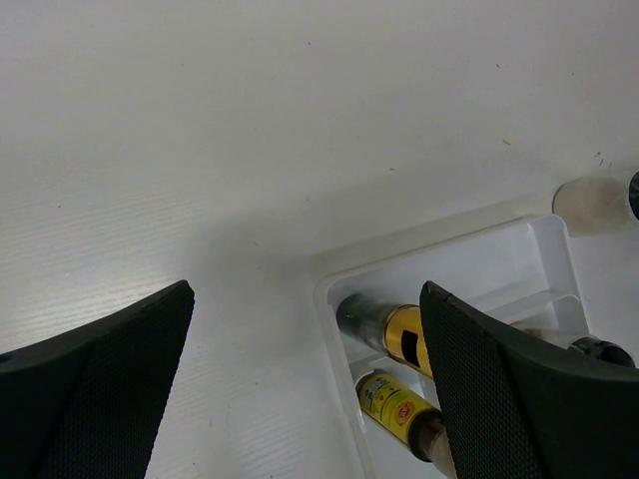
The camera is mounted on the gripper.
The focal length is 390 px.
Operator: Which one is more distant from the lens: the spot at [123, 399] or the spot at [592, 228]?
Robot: the spot at [592, 228]
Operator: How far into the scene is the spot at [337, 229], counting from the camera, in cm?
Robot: 38.2 centimeters
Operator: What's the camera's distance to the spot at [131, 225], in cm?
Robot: 33.4 centimeters
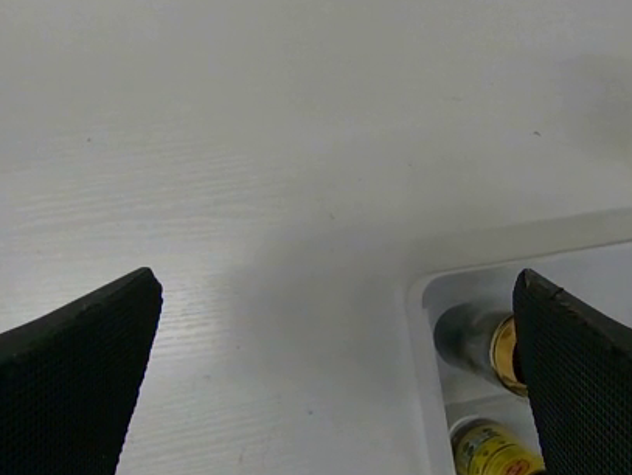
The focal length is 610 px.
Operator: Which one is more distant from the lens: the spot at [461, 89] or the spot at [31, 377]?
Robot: the spot at [461, 89]
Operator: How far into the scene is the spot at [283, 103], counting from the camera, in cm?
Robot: 41.1 centimeters
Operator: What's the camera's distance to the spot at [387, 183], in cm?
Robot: 41.1 centimeters
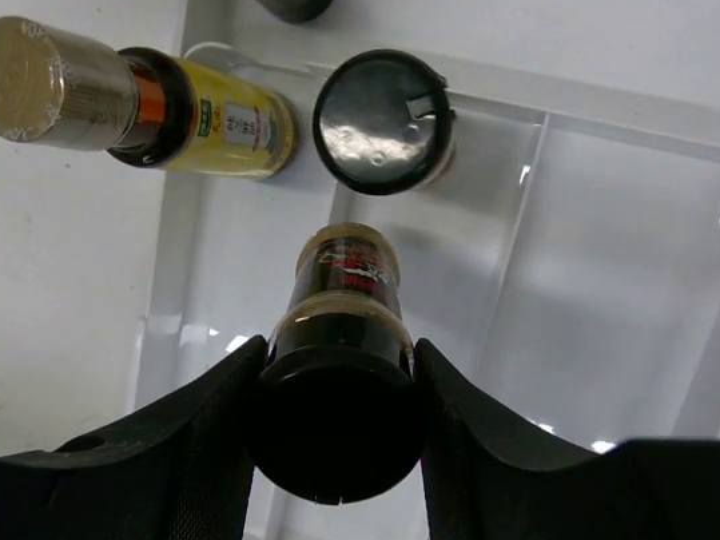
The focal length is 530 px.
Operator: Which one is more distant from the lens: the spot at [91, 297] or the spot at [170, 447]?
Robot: the spot at [91, 297]
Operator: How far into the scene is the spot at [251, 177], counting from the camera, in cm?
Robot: 24.1 centimeters
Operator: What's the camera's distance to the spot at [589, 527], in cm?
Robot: 4.2 centimeters
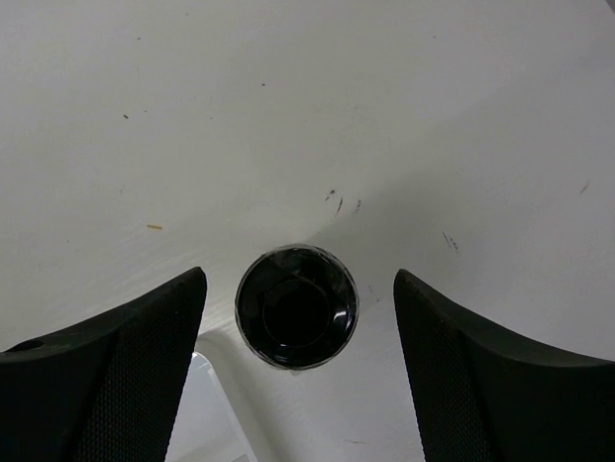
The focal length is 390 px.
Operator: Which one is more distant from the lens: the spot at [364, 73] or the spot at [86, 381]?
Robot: the spot at [364, 73]
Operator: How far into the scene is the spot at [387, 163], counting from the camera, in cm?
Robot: 30.1 centimeters
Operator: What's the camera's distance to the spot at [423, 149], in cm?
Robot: 30.4 centimeters
